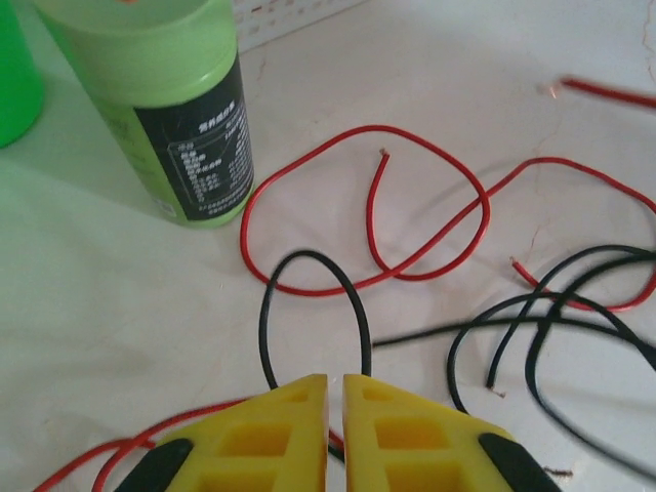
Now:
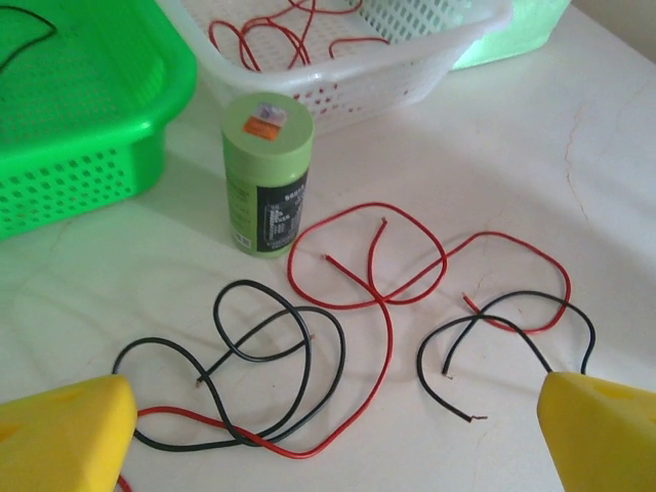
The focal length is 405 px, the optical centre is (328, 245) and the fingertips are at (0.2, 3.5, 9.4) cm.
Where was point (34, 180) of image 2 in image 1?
out of view
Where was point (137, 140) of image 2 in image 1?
out of view
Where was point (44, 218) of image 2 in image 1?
out of view
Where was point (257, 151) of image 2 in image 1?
[103, 25]
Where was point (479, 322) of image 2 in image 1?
[538, 302]
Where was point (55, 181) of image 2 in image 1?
out of view
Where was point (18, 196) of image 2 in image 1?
out of view
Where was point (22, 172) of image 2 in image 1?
out of view
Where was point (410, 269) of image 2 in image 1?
[420, 223]
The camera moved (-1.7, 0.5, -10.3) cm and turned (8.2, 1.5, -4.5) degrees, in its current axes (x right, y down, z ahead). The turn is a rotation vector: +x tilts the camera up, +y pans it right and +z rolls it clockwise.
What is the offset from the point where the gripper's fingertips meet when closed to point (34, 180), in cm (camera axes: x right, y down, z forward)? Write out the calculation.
Same point in image 1: out of view, so can't triangulate
Estimated depth ≈ 21.8 cm
Right of the camera ≈ -16.1 cm
Down from the camera ≈ -3.5 cm
Offset = (right, down, depth) − fingertips = (-16.1, -3.5, 21.8) − (0.2, 3.5, 9.4) = (-16.3, -7.0, 12.4) cm
If I closed now, would that point be between the fingertips? no
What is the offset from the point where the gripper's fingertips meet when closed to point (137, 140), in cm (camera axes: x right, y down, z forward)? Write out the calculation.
Same point in image 1: out of view, so can't triangulate
Estimated depth ≈ 23.7 cm
Right of the camera = (x − centre x) × depth ÷ focal length = (137 − 328) × 23.7 ÷ 405 = -11.2 cm
Down from the camera = (y − centre y) × depth ÷ focal length = (140 − 245) × 23.7 ÷ 405 = -6.1 cm
Offset = (right, down, depth) − fingertips = (-11.2, -6.1, 23.7) − (0.2, 3.5, 9.4) = (-11.4, -9.6, 14.3) cm
If I closed now, would that point be between the fingertips? no
